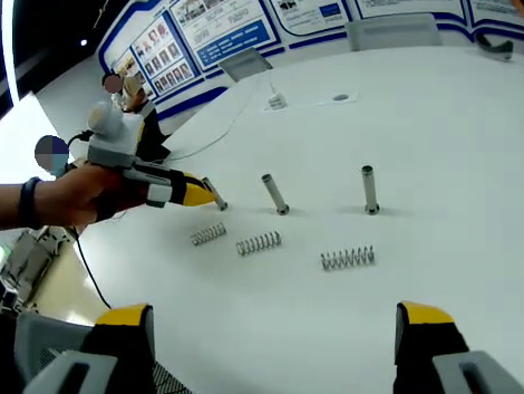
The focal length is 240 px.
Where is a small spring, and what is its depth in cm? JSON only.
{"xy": [264, 241], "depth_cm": 27.4}
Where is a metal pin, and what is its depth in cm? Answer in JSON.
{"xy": [282, 208], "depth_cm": 29.5}
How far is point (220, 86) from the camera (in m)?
2.711
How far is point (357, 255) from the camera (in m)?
0.209
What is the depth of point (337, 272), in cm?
21.1
